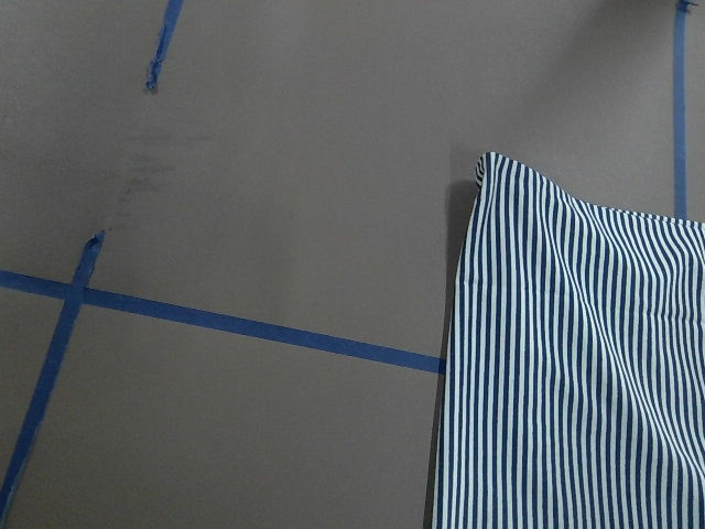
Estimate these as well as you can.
**Question:** How far does the spot at (480, 187) lie from the point of view of this shot, in mm? A rough figure will do.
**Answer:** around 360 mm

**Question:** What distance separates the spot at (618, 384) from the camera, in mm? A rough figure will do.
**Answer:** around 332 mm

**Question:** What's the distance to the spot at (514, 255) from the camera position, in mm? A rough figure will do.
**Answer:** around 350 mm

**Question:** Now find how far the spot at (698, 203) is from the spot at (54, 513). [mm] A rough figure will do.
**Answer:** around 478 mm

**Question:** Work out how far the spot at (54, 513) is from the camera's viewpoint. [mm] A rough figure will do.
**Answer:** around 282 mm

**Question:** Depth of the spot at (698, 203) from the viewer, in mm? A rough figure will do.
**Answer:** around 387 mm

**Question:** Is the spot at (409, 94) out past 800 mm from the camera? (Y/N)
**Answer:** N

